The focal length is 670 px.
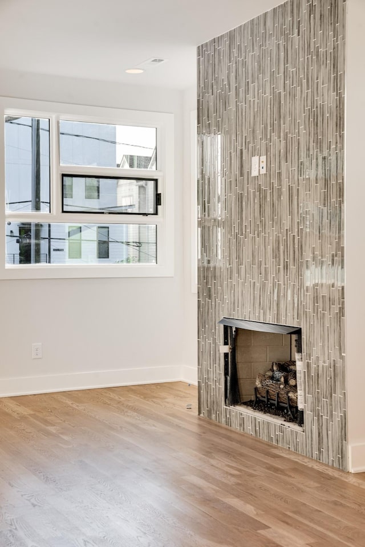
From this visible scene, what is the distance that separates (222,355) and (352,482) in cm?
142

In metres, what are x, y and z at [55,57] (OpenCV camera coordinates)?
(-0.97, -1.65, 5.09)

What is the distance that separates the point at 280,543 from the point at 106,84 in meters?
4.36

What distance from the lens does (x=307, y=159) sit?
3758 mm

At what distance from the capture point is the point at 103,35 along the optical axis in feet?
14.9

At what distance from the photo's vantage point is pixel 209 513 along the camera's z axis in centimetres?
296

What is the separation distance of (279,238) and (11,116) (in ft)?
9.05

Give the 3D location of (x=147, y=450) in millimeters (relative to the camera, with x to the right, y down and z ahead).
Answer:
(-204, 1048, 3934)

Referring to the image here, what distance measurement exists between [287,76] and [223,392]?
6.88 feet

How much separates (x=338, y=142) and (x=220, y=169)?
1.17m

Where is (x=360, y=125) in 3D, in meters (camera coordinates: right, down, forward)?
(0.94, -0.78, 3.51)

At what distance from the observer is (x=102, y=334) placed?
232 inches

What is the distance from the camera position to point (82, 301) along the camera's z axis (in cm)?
580

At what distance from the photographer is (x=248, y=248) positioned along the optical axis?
4.27m

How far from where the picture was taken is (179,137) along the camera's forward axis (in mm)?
6207

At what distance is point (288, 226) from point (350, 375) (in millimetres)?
936

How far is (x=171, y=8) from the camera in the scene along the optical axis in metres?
4.01

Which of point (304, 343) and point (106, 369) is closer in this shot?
point (304, 343)

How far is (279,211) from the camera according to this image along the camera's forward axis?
13.1 ft

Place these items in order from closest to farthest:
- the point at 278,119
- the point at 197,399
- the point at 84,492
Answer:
the point at 84,492 < the point at 278,119 < the point at 197,399

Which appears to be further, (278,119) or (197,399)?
(197,399)

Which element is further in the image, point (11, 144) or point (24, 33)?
point (11, 144)

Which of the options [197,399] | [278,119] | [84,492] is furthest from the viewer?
[197,399]
